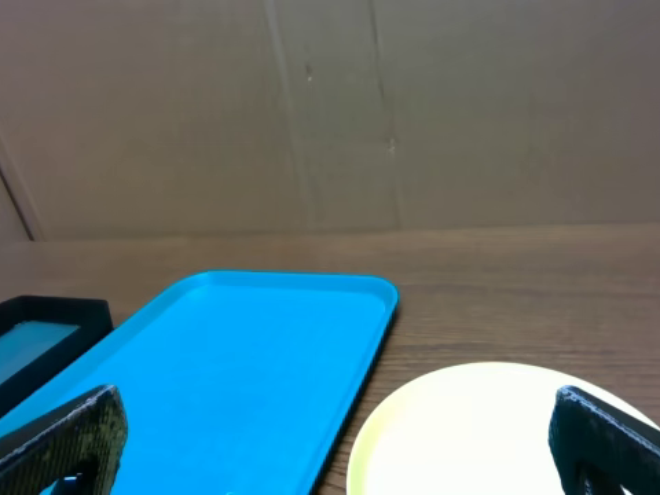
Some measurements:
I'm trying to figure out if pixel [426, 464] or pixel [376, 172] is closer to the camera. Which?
pixel [426, 464]
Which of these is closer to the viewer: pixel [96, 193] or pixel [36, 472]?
pixel [36, 472]
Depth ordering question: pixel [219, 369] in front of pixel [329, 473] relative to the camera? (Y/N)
N
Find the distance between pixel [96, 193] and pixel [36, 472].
88.1cm
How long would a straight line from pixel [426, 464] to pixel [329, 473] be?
6.6cm
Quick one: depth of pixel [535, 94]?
52.0cm
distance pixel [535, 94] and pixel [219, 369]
46.5cm
